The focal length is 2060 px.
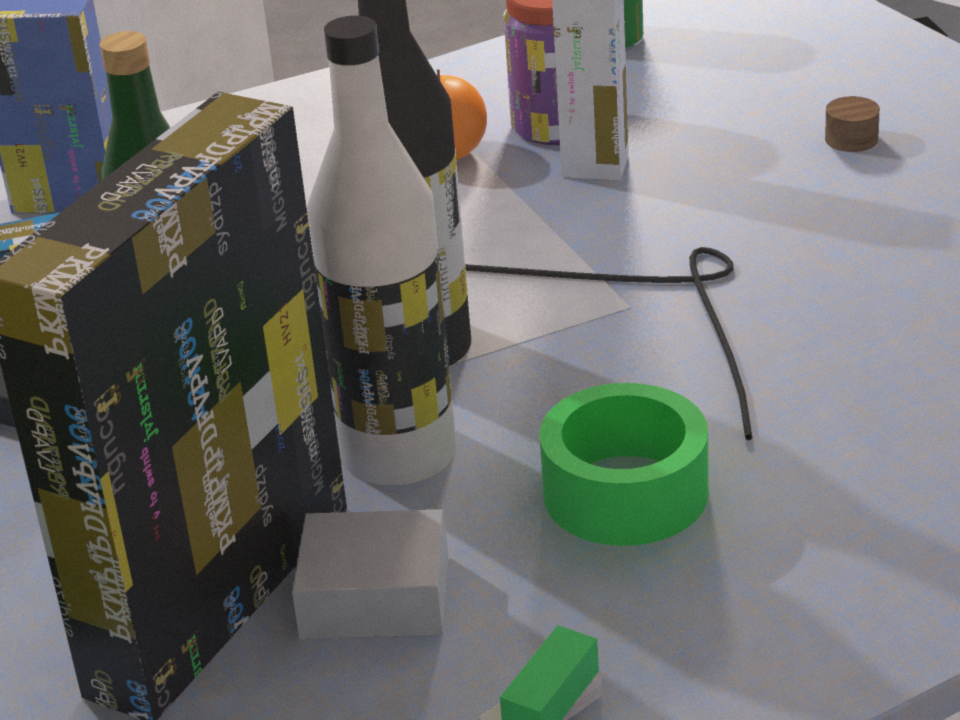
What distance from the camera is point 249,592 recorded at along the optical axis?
1.209 m

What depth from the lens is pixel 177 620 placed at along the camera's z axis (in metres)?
1.146

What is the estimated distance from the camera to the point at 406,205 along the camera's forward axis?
121.2 cm

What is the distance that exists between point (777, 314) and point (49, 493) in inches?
22.66

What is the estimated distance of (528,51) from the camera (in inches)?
63.80

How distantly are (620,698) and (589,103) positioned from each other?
0.584 metres

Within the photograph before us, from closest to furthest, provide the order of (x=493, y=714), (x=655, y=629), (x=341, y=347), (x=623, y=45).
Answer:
1. (x=493, y=714)
2. (x=655, y=629)
3. (x=341, y=347)
4. (x=623, y=45)

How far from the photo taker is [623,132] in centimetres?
161.1

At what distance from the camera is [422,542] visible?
1.204 metres

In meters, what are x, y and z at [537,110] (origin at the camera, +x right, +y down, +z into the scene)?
(0.046, -0.199, 1.647)

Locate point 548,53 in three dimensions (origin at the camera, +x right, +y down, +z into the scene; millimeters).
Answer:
(54, -240, 1616)

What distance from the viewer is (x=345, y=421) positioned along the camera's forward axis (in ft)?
4.265

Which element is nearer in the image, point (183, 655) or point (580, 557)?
point (183, 655)

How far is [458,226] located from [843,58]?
1.736 feet

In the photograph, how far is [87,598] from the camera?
1113 mm

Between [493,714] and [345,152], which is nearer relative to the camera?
[493,714]

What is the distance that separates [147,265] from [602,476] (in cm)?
32.4
